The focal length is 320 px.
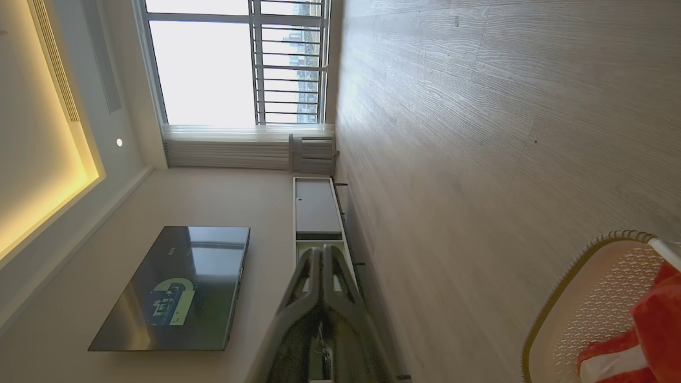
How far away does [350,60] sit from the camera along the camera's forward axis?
286.4cm

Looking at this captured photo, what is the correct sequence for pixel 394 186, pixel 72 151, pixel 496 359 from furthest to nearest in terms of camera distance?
pixel 72 151, pixel 394 186, pixel 496 359

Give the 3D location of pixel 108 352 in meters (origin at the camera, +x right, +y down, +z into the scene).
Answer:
(-1.296, 0.900, 1.644)

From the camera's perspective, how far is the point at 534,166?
0.69 metres

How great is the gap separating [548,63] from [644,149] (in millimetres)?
265

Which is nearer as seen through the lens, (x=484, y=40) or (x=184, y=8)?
(x=484, y=40)

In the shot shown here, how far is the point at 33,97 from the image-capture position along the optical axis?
248.6 cm

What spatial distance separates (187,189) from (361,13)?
7.973 ft

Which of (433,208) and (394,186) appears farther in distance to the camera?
(394,186)

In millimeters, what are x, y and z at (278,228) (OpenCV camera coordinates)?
(-543, 331, 2764)

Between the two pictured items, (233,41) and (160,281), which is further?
(233,41)

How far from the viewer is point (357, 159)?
2.53 metres

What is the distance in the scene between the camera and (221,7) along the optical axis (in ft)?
11.34

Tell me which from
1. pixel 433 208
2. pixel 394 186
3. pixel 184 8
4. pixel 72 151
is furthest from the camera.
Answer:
pixel 184 8

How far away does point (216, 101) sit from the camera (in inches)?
151.93

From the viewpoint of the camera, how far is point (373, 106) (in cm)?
206.2

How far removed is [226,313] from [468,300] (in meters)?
1.42

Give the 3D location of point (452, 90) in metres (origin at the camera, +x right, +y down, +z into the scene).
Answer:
(0.353, -0.318, 1.045)

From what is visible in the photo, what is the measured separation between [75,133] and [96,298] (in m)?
1.75

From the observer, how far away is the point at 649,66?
0.47m

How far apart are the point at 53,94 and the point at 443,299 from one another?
3567 millimetres

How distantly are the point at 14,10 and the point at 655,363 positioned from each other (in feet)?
13.03

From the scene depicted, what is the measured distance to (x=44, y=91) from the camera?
2606 mm
